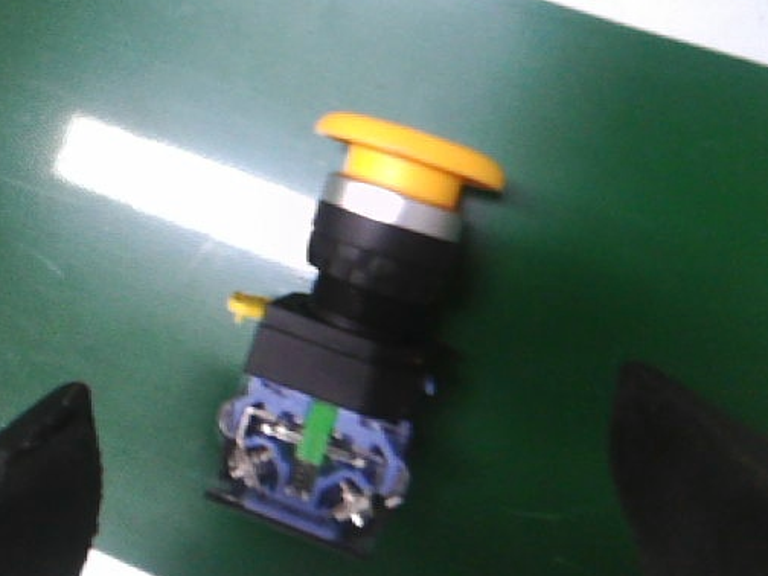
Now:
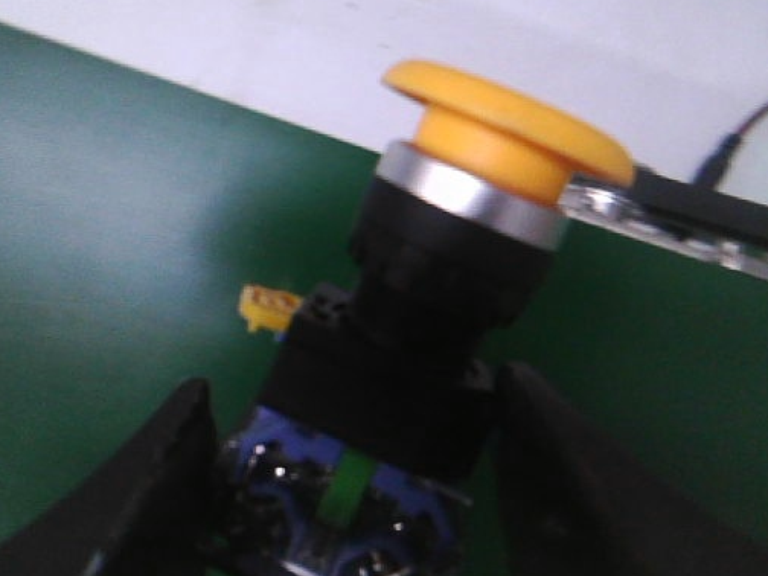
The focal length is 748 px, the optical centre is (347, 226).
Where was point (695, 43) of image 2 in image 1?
out of view
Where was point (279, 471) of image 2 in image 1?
moved
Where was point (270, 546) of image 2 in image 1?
moved
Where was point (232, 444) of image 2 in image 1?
on the gripper
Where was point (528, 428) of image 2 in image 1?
on the gripper
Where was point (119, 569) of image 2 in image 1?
on the gripper
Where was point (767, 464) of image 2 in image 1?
out of view
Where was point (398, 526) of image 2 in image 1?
moved
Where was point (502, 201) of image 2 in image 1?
moved
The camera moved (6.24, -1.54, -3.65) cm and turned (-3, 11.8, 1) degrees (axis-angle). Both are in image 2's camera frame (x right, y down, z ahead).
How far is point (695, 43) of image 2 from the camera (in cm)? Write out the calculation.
Match in image 1: out of view, so can't triangulate
Depth by eye ≈ 29.2 cm
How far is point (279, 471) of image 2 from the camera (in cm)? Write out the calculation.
Match in image 1: it moved, so can't triangulate
Depth by eye ≈ 10.4 cm
